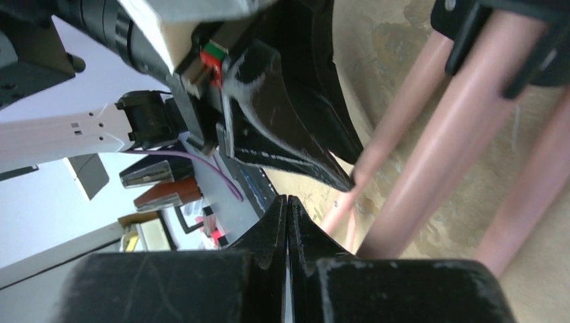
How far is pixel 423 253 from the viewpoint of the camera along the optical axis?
205 mm

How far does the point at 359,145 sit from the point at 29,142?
380 millimetres

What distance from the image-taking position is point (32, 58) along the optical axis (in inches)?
5.42

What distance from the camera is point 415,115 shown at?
14.0cm

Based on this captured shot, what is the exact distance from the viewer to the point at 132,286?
0.032 m

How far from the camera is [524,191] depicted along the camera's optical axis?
0.381ft

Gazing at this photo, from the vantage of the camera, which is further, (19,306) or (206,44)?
(19,306)

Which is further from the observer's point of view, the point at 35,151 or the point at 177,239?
the point at 177,239

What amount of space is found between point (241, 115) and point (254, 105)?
0.028m

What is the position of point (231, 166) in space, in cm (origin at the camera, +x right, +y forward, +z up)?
(-10.7, 53.0, -0.2)

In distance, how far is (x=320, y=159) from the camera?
15.5 centimetres

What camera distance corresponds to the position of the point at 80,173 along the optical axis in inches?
47.16

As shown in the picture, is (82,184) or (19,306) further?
(19,306)

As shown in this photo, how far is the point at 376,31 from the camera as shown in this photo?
17.0cm

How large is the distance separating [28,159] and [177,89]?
0.346m

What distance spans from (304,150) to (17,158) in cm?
36.5

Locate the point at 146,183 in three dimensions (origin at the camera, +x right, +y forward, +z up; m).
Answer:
(-0.431, 0.872, -0.054)
